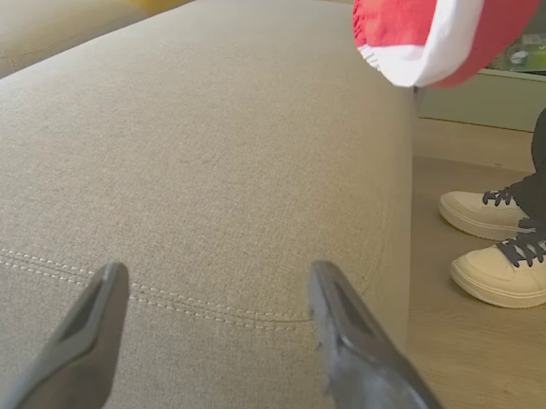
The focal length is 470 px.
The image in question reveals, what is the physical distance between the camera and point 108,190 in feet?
1.22

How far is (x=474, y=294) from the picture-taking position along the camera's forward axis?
868mm

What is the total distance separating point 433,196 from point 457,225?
0.14 metres

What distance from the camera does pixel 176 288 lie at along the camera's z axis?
1.035ft

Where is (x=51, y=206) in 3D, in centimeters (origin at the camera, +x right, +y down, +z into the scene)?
(-17.6, 0.1, 35.8)

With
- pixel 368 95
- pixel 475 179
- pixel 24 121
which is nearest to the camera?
pixel 24 121

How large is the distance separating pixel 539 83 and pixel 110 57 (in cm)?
136.6

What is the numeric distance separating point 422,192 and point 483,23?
3.439 ft

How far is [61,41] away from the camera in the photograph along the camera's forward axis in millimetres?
834

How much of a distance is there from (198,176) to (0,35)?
605mm

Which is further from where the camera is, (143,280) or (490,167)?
(490,167)

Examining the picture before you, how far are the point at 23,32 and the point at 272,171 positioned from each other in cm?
64.1

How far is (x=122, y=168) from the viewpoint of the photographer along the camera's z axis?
1.290 ft

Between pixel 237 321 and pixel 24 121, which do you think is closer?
pixel 237 321

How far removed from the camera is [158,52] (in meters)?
0.65

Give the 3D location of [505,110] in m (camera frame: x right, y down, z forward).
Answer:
(0.743, -0.302, 1.562)

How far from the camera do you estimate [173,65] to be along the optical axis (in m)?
0.60

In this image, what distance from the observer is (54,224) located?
346 millimetres

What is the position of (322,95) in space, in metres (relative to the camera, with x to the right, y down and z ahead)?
(0.057, -0.128, 0.559)

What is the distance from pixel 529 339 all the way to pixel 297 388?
24.98 inches

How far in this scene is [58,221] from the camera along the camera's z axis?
347 millimetres

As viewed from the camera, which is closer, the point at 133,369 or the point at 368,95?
the point at 133,369

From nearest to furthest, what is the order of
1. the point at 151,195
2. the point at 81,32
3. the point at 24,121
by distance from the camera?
the point at 151,195, the point at 24,121, the point at 81,32
